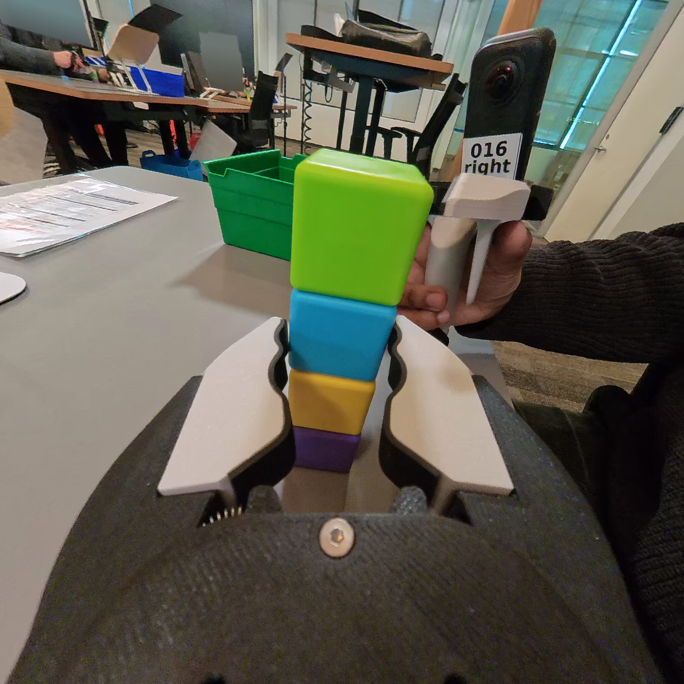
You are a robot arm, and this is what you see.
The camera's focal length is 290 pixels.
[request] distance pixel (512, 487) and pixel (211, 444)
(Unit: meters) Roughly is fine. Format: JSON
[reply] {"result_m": 0.07}
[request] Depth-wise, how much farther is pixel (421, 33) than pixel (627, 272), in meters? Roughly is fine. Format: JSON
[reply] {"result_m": 0.97}
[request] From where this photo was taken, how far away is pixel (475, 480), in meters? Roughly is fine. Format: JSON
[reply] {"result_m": 0.06}
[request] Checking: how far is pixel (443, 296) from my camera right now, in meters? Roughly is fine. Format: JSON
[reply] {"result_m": 0.20}
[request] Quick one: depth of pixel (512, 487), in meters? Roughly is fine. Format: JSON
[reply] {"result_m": 0.06}
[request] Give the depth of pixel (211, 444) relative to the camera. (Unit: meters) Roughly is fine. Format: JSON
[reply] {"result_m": 0.07}
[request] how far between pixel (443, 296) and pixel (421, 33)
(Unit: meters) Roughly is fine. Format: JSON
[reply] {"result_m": 1.67}
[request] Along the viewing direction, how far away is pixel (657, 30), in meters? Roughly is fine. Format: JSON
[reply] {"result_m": 2.38}
